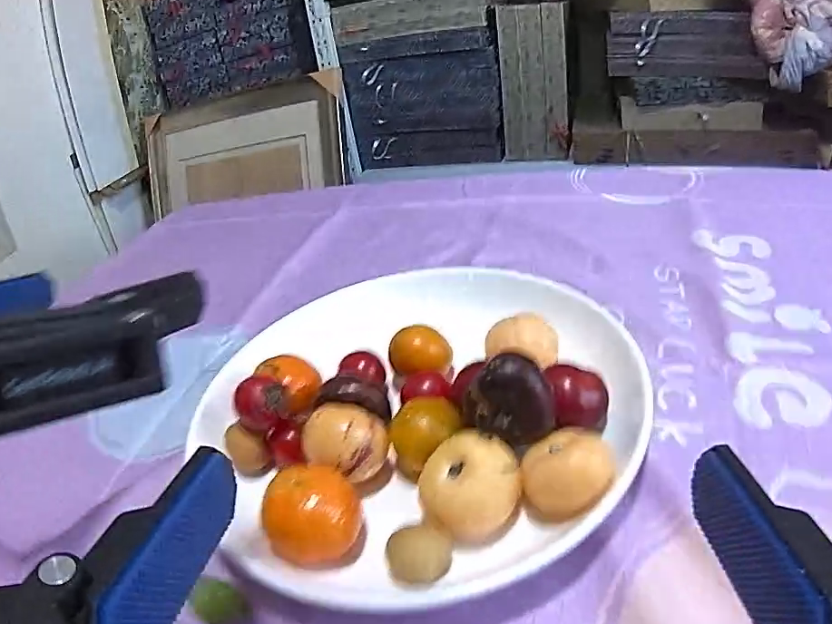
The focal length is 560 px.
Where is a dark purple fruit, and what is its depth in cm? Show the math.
Pixel: (508, 402)
Edges: (473, 382), (554, 415)
Size in pixels = sqrt((554 - 473)^2 + (415 - 382)^2) = 87 px
Real size: about 4.0 cm
Distance from the camera = focal length * real size / size in pixels = 560 * 4.0 / 87 = 25.7 cm
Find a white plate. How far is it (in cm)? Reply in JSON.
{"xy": [458, 303], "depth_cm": 38.7}
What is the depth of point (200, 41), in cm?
139.2
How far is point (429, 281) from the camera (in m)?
0.396
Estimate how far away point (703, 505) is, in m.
0.104
